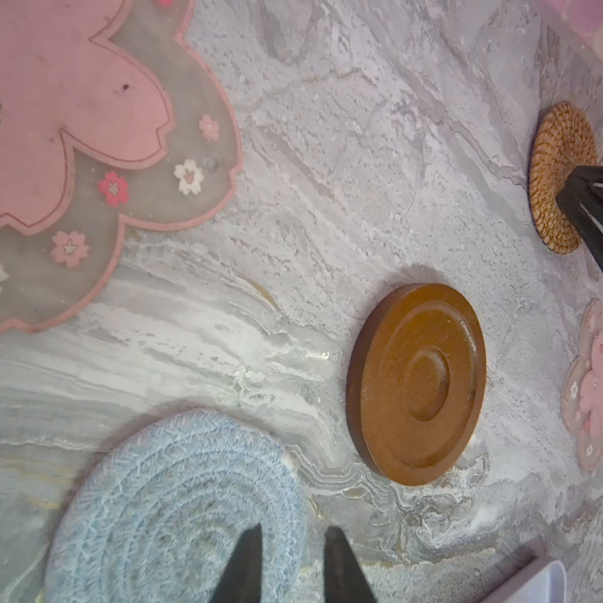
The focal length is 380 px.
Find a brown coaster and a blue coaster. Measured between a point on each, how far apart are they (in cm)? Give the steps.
Brown coaster: pixel (565, 148), depth ≈ 29.3 cm
Blue coaster: pixel (198, 479), depth ≈ 15.2 cm
Difference in the image plane ≈ 31.2 cm
Depth difference = 29.3 - 15.2 = 14.1 cm
Straight-line distance = sqrt(difference in the image plane^2 + depth difference^2) = sqrt(31.2^2 + 14.1^2) = 34.2 cm
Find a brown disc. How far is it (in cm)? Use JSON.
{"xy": [416, 375], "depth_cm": 22.0}
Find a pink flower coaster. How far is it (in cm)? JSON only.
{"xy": [595, 385], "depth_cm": 36.6}
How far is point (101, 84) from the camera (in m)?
0.128
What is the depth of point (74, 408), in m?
0.131
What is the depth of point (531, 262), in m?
0.290
